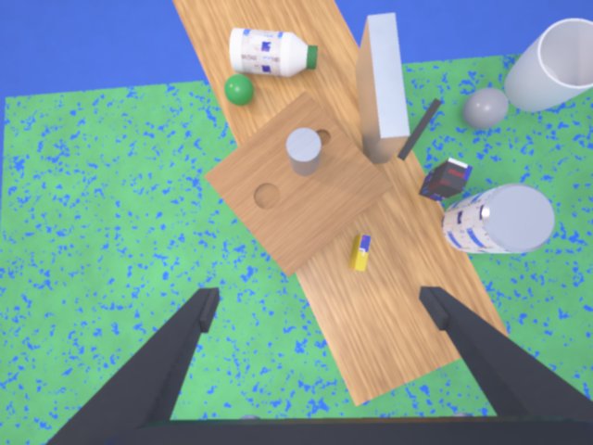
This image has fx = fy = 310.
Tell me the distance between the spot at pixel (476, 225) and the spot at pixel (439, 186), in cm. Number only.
6
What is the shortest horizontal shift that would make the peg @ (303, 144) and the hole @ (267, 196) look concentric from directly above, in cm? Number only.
6
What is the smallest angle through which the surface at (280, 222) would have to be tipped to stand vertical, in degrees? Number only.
90
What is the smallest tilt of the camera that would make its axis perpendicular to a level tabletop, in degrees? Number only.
6
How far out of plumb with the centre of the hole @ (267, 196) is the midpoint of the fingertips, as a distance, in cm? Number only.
10
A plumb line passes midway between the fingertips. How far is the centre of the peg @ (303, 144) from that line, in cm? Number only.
13
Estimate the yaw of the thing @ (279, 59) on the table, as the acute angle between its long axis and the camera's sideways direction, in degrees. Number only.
7
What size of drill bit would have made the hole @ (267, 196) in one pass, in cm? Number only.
3
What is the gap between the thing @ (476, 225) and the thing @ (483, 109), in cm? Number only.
10
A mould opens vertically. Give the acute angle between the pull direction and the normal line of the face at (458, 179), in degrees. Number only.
0
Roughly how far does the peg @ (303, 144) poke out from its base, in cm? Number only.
6
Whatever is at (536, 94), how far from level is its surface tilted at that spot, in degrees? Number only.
87
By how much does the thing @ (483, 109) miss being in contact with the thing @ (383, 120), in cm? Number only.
11
